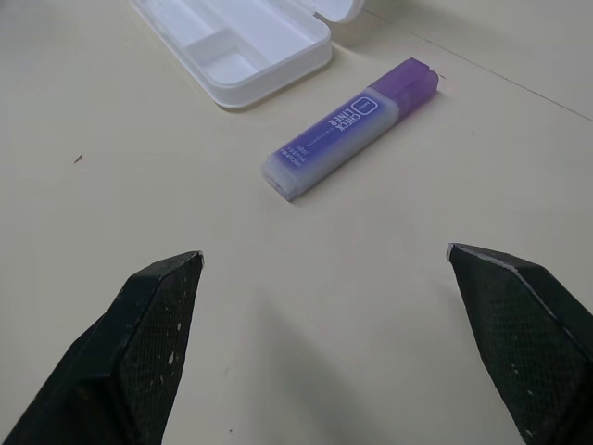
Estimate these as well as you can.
Query: Tell me if the purple marker at (293, 169) is wider than 50 mm.
A. Yes B. No
Result: B
Query: How far back from the lens is the purple marker at (293, 169)?
A. 316 mm B. 104 mm C. 181 mm D. 60 mm
Result: C
